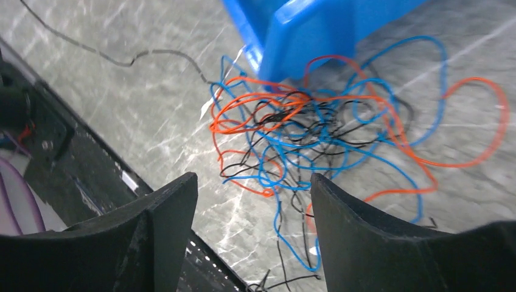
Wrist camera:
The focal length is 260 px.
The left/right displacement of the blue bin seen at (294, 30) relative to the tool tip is 0.9 inches right.
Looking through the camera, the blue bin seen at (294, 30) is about 5.6 inches away.
